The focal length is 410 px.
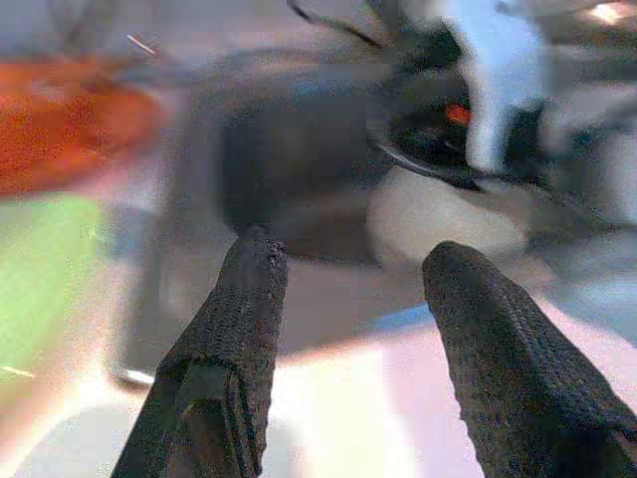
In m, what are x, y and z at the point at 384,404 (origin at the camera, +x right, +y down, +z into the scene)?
(0.022, 0.057, 0.140)

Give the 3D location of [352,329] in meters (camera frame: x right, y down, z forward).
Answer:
(0.012, 0.033, 0.149)

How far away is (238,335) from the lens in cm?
6.5

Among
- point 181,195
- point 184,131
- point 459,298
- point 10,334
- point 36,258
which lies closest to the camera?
point 459,298

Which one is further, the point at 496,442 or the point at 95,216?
the point at 95,216

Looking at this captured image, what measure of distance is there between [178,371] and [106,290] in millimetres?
148

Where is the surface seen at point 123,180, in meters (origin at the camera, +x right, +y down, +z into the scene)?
(-0.144, -0.043, 0.295)

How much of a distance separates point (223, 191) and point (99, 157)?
13.7 centimetres

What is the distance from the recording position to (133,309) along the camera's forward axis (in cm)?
17.7

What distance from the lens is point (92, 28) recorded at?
45.9cm

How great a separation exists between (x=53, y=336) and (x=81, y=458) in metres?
0.056

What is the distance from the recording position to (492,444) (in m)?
0.069

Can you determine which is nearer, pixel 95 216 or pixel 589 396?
pixel 589 396

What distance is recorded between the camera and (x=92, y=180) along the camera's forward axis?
0.980 feet

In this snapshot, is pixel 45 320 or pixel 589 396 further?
pixel 45 320

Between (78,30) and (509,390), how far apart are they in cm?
56.1

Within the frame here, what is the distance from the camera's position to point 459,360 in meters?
0.082

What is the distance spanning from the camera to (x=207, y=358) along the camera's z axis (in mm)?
62

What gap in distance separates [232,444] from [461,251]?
62 millimetres

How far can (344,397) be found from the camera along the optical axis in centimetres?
14.4

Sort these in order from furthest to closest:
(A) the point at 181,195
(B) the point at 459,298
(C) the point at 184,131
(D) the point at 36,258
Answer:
(C) the point at 184,131, (A) the point at 181,195, (D) the point at 36,258, (B) the point at 459,298

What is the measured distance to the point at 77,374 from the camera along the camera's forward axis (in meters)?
0.151
